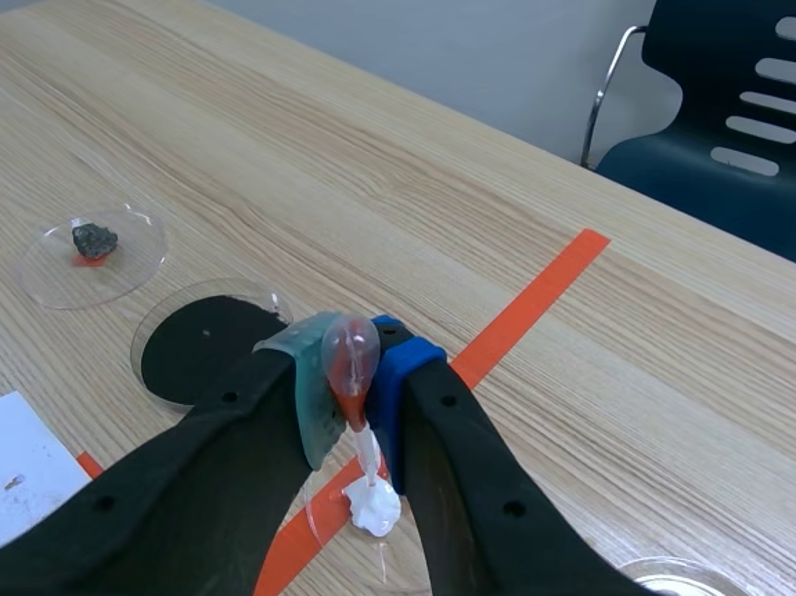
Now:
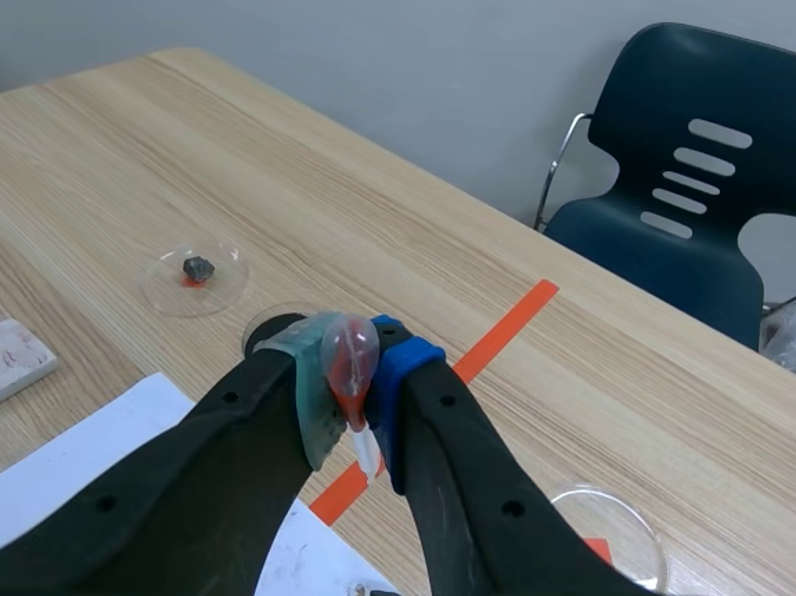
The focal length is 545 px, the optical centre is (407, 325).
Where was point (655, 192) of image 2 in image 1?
[730, 121]
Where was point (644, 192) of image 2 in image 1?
[715, 123]
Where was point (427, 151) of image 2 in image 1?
[447, 95]
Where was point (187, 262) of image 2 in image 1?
[74, 231]
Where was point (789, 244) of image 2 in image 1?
out of view
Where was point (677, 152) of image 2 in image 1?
[760, 65]
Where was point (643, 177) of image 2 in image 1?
[713, 103]
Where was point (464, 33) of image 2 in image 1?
out of view
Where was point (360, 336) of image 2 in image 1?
moved
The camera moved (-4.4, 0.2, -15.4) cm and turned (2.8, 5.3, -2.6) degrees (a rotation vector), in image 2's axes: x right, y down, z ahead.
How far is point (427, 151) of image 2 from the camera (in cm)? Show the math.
Same point in image 1: (447, 95)
Lens distortion: small
Without the rotation = (447, 95) rotated by (-2.8, -5.3, 2.6) degrees = (406, 127)
Parallax in y = 127 − 151 = -24 px
Pixels from centre = 127 − 325 = -198 px
Depth = (focal length × move down − pixels from centre × move ahead) / parallax = (545 × 0.2 − (-198) × (-15.4)) / (-24) = (109 − 3049.2) / (-24) = -2940.2 / (-24) = 122.5 cm
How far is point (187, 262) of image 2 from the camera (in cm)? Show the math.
Same point in image 1: (74, 231)
Lens distortion: small
Without the rotation = (74, 231) rotated by (-2.8, -5.3, 2.6) degrees = (8, 236)
Parallax in x = 8 − 187 = -179 px
Pixels from centre = 8 − 407 = -399 px
Depth = (focal length × move right − pixels from centre × move ahead) / parallax = (545 × (-4.4) − (-399) × (-15.4)) / (-179) = (-2398 − 6144.6) / (-179) = -8542.6 / (-179) = 47.7 cm
